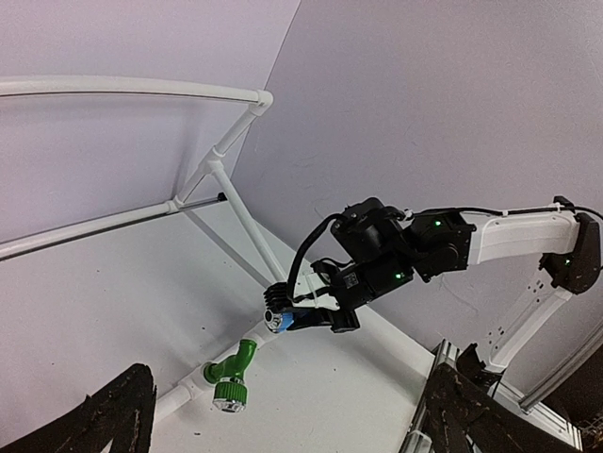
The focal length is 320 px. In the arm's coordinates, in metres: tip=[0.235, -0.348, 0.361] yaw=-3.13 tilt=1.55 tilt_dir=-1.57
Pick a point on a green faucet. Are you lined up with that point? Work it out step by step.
Green faucet: pixel (228, 378)
Where the gripper would land if it went straight down: below the picture
Offset right in the picture ≈ 0.019 m
Offset up in the picture ≈ 0.157 m
Picture right, in the arm's axes = (cos(yaw), sin(yaw)) = (cos(-3.13), sin(-3.13)) = (-1.000, -0.012)
Picture up, in the arm's axes = (-sin(yaw), cos(yaw)) = (0.012, -1.000)
Move = offset right × picture right + offset up × picture up = 0.019 × (-1.000, -0.012) + 0.157 × (0.012, -1.000) = (-0.017, -0.157) m
New position = tip + move = (0.235, -0.348) + (-0.017, -0.157) = (0.218, -0.505) m
Distance to move = √((-0.017)² + (-0.157)²) = 0.158 m
Lined up (within 0.02 m)? 0.158 ≥ 0.02, so no
